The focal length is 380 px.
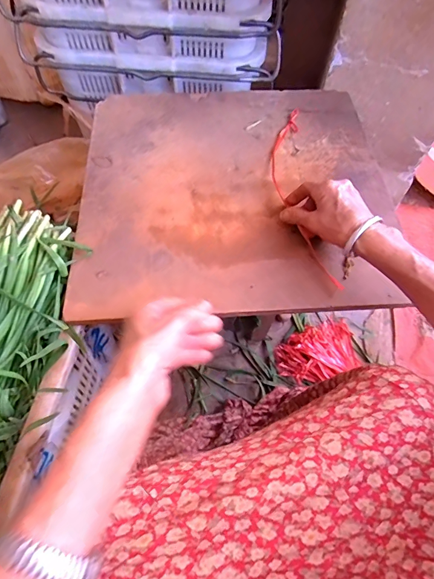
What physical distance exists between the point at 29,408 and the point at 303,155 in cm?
52.1

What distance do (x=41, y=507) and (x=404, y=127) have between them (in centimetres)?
101.1

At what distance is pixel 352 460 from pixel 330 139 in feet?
1.68

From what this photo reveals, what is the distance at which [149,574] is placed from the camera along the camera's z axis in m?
0.26

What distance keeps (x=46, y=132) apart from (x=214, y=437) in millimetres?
1101

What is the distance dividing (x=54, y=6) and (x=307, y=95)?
51.2cm

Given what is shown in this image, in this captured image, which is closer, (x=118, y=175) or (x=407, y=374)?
(x=407, y=374)

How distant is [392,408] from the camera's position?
0.33m

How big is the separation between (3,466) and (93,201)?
345mm

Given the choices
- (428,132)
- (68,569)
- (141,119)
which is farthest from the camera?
(428,132)

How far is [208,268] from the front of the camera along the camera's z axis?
48.2 centimetres

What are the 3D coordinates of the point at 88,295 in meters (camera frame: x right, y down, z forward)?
(-0.157, 0.008, 0.460)

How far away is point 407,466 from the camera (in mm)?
309

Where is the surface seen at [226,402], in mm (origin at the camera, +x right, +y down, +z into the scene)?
(20, 228, 760)

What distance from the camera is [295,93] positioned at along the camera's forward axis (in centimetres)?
70.1

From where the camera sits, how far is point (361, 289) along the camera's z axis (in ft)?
1.54

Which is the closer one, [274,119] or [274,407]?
[274,119]

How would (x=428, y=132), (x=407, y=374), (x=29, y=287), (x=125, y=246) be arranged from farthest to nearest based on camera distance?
(x=428, y=132) → (x=125, y=246) → (x=29, y=287) → (x=407, y=374)

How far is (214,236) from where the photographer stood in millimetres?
509

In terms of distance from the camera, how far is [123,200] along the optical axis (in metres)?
0.54

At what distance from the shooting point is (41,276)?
45.4 cm

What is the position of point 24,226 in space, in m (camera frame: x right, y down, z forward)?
(-0.244, -0.080, 0.479)
